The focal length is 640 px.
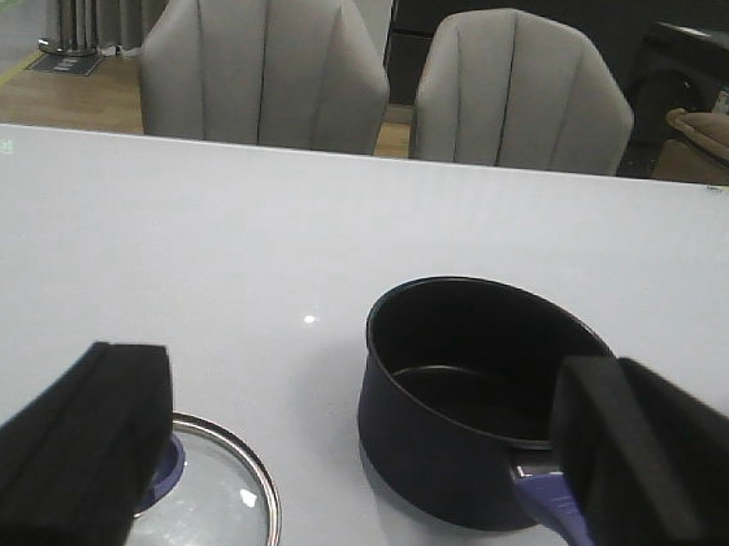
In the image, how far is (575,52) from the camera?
1352 mm

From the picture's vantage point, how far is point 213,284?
0.588 meters

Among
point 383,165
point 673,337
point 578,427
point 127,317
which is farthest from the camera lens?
point 383,165

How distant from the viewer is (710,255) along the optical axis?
81.1 centimetres

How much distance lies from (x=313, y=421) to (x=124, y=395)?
1.251 feet

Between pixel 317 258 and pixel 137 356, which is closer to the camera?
pixel 137 356

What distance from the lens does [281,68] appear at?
1.298 metres

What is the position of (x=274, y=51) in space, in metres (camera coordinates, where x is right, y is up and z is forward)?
(-0.184, 0.454, 1.293)

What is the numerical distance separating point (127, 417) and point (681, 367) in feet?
1.963

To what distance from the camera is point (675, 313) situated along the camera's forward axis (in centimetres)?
67.2

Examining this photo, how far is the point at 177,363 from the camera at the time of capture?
0.492 metres

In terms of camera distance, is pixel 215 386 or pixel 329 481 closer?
pixel 329 481

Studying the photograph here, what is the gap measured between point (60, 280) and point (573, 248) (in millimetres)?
557

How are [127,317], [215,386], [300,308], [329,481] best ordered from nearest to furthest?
[329,481] → [215,386] → [127,317] → [300,308]

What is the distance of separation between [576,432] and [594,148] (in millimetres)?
1374

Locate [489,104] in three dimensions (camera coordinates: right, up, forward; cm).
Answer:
(27.0, 36.5, 136.5)

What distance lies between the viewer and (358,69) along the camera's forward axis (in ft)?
4.107

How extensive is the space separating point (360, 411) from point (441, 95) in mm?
951

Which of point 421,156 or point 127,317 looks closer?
point 127,317

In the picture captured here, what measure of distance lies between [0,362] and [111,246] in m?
0.177

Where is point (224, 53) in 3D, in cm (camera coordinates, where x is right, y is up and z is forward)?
(-27.8, 43.4, 125.3)

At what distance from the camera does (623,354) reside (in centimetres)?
60.8

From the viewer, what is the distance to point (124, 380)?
0.300ft
